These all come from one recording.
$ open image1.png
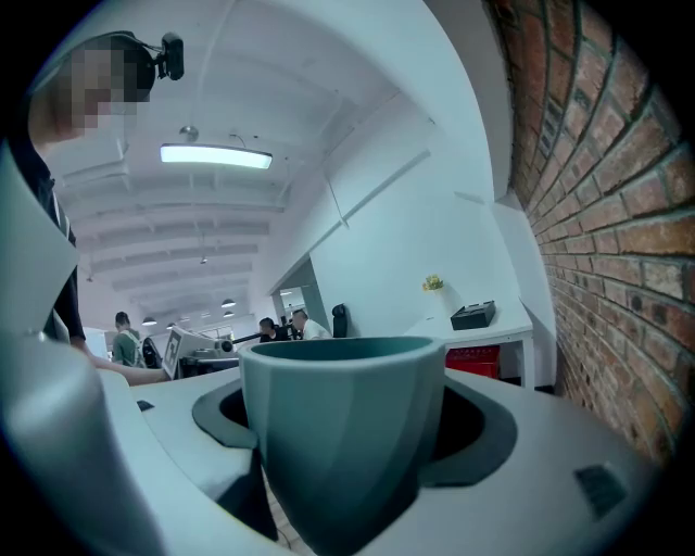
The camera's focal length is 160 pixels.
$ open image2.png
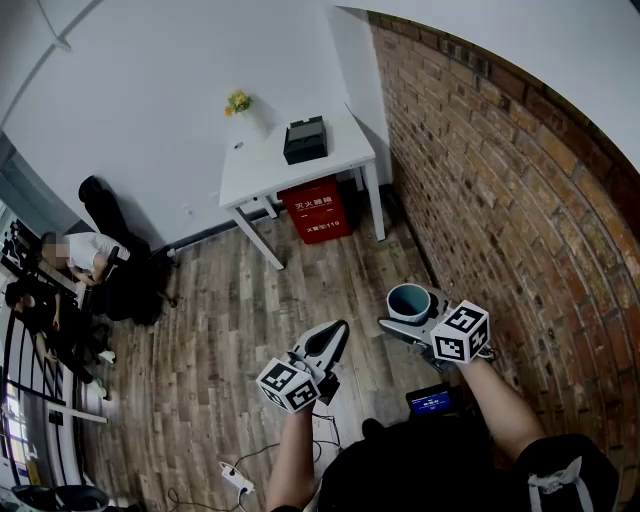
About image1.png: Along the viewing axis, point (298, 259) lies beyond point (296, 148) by 1.06 m.
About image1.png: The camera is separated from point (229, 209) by 2.43 m.
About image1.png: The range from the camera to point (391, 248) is 1.60 m.
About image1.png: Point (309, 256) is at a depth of 2.86 m.
